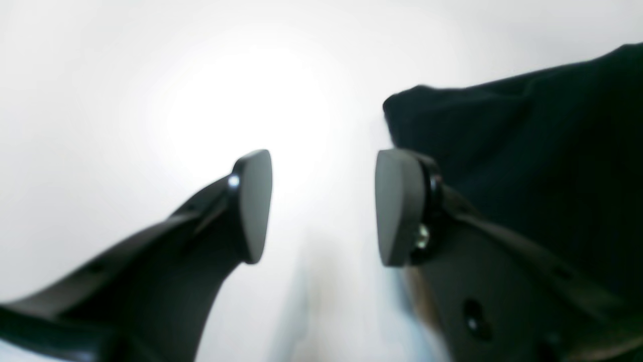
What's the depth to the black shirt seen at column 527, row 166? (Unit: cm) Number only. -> 16.2
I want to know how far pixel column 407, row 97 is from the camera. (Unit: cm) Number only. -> 17.5
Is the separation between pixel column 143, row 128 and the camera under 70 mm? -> No
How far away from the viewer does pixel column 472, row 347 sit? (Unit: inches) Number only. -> 2.7
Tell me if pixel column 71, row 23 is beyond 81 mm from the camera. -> Yes
